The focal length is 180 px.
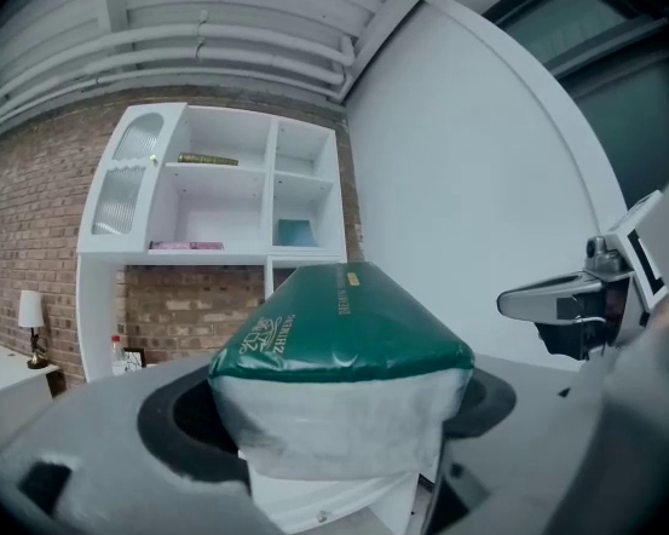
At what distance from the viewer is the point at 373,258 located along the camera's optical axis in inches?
42.32

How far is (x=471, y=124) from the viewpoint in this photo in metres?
0.503

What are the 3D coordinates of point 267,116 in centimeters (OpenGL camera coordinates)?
(-29.9, 67.1, -64.5)

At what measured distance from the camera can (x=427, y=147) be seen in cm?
70.0

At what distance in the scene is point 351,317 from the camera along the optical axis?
0.272 feet

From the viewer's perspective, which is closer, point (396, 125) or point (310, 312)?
point (310, 312)

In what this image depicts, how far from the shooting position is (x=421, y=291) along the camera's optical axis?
0.784m

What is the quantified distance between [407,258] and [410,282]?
0.119 m

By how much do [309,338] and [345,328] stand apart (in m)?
0.016

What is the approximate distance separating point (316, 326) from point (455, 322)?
769mm

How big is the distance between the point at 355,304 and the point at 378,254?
974 millimetres

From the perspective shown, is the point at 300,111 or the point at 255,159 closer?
the point at 255,159

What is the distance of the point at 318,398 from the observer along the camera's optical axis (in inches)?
2.14

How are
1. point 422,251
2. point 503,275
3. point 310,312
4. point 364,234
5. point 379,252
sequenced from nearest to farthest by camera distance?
1. point 310,312
2. point 503,275
3. point 422,251
4. point 379,252
5. point 364,234

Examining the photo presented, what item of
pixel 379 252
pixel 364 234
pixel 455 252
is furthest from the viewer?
pixel 364 234

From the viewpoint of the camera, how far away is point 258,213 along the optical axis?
0.822 metres

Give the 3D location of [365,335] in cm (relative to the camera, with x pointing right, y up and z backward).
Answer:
(1.2, -2.7, -6.9)

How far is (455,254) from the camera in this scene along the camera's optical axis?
0.640 meters

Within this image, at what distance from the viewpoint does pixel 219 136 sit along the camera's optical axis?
2.262 feet

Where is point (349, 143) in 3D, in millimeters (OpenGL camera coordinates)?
(111, 954, -1233)

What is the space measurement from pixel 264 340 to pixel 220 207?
0.900m

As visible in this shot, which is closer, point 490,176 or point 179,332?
point 490,176
